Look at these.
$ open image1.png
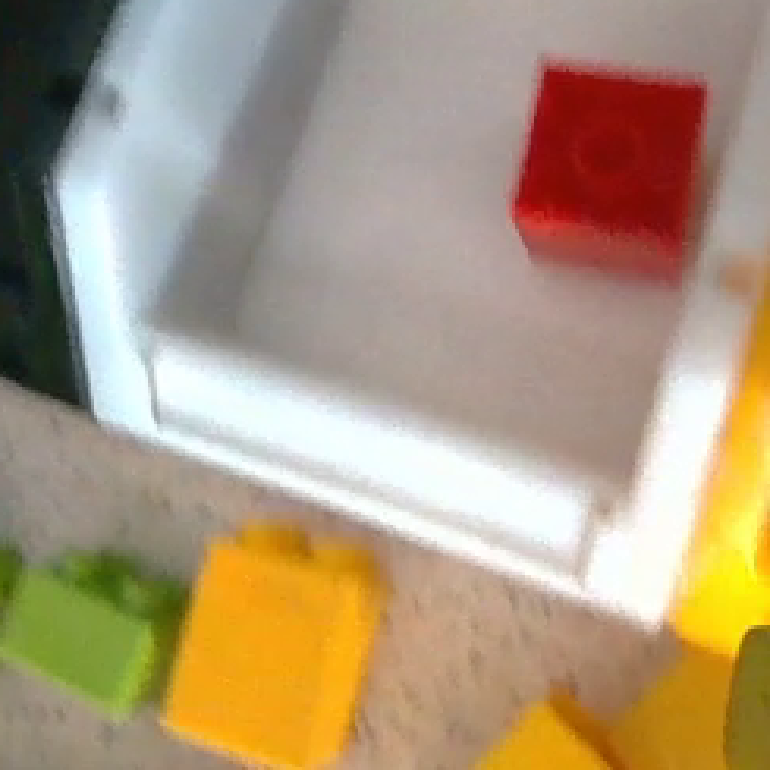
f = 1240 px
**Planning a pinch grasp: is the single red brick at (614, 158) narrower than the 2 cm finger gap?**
No

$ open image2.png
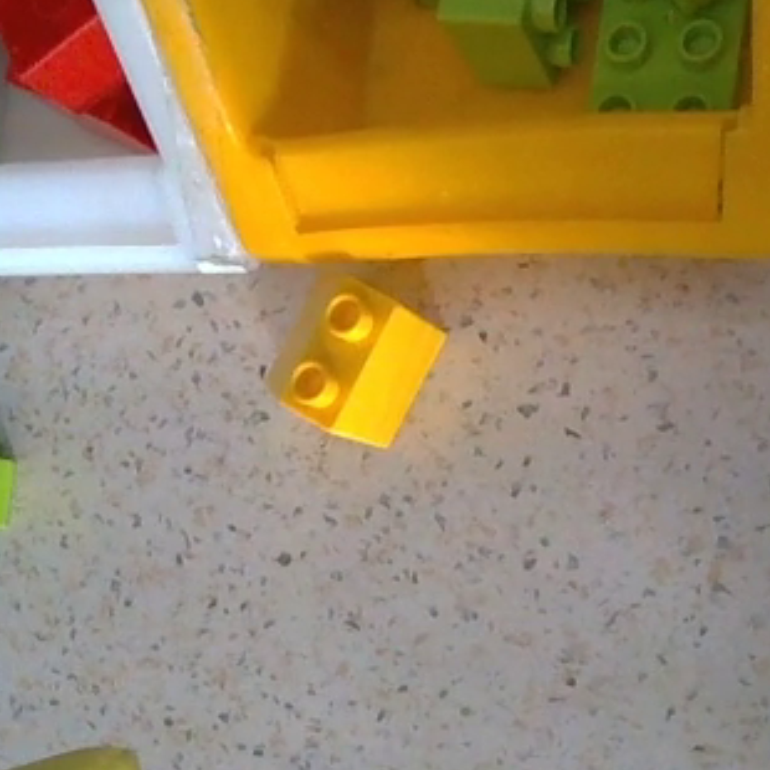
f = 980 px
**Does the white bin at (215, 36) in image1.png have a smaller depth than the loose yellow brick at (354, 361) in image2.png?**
No

